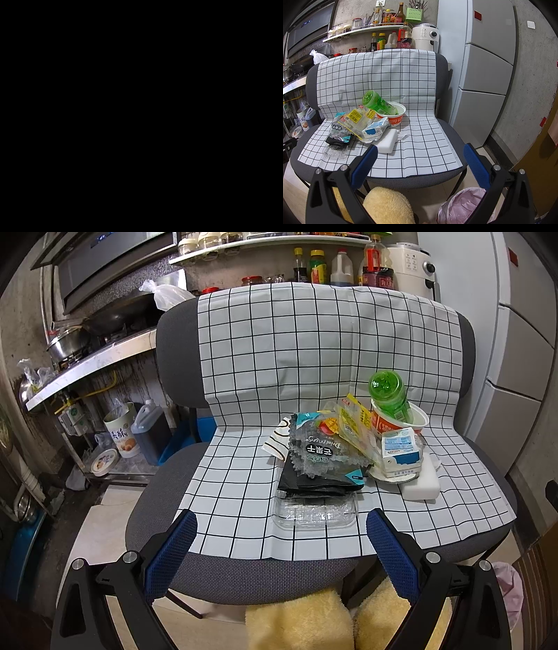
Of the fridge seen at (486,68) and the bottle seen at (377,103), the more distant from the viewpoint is the fridge.
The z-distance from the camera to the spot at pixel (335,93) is 407 mm.
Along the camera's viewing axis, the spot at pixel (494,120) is 783 mm out.
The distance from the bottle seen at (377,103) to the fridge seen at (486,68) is 608 mm.
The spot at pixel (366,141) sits 329 mm from the camera.
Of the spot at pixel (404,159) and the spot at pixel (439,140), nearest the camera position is the spot at pixel (404,159).
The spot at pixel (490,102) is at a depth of 649 mm.
